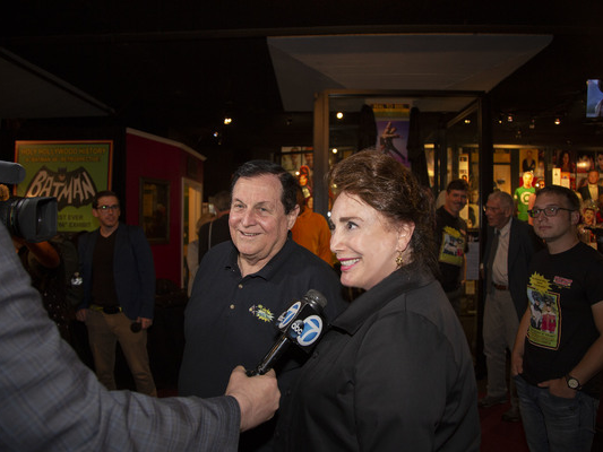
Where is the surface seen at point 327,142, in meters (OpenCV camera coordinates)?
(0.28, -0.89, 4.42)

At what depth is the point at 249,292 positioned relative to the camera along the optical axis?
5.82ft

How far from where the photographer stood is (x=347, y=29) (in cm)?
418

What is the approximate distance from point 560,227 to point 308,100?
5.01 meters

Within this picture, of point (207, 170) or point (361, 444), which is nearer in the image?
point (361, 444)

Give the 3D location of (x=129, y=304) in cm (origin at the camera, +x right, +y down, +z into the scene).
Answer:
(-158, 72, 378)

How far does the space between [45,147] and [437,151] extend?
6236mm

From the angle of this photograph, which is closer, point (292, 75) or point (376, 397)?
point (376, 397)

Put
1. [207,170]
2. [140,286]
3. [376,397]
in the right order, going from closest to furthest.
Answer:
[376,397], [140,286], [207,170]

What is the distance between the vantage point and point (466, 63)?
4782 millimetres

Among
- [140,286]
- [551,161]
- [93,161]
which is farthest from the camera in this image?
[551,161]

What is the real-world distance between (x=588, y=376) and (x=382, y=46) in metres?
3.67

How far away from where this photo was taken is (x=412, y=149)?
503 cm

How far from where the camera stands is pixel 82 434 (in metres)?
0.69

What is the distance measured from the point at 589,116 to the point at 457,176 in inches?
69.3

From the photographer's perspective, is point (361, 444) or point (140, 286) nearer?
point (361, 444)

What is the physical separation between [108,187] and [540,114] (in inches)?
286

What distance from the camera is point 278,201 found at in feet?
6.20

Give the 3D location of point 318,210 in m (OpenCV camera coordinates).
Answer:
(0.19, -0.17, 4.51)

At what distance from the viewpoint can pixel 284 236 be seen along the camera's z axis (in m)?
1.93

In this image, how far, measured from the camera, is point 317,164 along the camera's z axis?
4.43 m

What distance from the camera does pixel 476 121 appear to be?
4.65 meters

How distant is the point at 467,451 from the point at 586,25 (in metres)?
4.77
